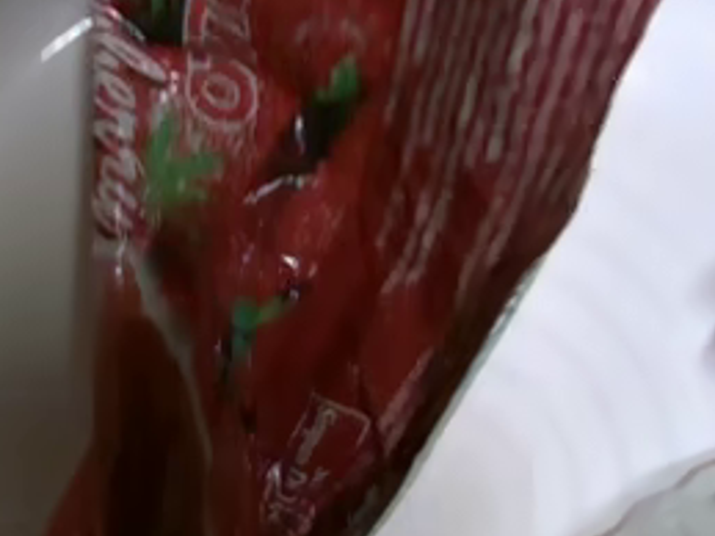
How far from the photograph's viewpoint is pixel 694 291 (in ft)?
0.434

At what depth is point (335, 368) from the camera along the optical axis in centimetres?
9.4

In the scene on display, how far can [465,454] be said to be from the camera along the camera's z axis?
0.125 metres

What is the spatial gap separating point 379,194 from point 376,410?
0.86 inches

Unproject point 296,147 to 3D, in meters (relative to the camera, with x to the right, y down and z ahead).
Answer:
(-0.007, -0.012, 0.094)

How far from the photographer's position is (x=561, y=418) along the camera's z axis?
0.128 meters

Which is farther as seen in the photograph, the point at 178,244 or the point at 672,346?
the point at 672,346

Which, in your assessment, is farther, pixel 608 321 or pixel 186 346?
pixel 608 321

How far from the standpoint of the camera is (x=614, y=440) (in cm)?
13.0

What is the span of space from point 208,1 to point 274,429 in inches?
1.76

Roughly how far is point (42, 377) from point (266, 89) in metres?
0.047

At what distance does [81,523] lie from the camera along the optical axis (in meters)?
0.105

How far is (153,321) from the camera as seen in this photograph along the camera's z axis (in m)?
0.094

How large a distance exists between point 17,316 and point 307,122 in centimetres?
4.6

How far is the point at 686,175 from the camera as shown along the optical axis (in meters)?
0.131

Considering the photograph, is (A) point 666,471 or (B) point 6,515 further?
(A) point 666,471

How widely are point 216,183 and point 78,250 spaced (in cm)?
2.6

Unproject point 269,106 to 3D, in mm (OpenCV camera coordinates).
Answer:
(-9, -17, 94)

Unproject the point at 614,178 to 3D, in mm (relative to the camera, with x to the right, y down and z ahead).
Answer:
(33, -11, 129)

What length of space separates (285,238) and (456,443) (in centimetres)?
4.6

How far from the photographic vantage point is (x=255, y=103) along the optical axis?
9.5 centimetres
